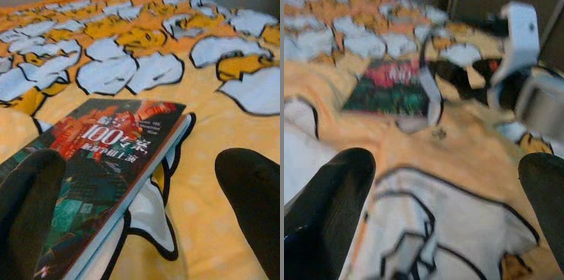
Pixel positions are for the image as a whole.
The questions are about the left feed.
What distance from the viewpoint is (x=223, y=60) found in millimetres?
376

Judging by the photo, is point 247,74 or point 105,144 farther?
point 247,74

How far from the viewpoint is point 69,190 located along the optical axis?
181mm

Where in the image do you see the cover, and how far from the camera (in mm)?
(111, 146), 219 mm

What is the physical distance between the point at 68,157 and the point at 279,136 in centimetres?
20.4

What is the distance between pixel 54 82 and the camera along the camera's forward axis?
381mm

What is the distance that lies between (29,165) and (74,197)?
4.18 inches

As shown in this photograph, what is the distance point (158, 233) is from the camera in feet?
0.52

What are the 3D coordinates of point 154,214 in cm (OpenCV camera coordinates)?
(1.0, 5.2, 16.8)

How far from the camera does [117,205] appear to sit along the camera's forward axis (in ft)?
0.54

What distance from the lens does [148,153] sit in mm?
204

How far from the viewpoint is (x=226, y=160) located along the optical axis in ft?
0.32

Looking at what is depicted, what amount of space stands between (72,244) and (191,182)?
110 millimetres

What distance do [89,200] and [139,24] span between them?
534 mm

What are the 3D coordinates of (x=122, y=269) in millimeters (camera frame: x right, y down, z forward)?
(-10, 73, 132)

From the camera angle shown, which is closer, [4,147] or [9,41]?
[4,147]

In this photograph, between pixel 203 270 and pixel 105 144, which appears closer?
pixel 203 270

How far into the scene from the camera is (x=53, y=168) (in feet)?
0.28
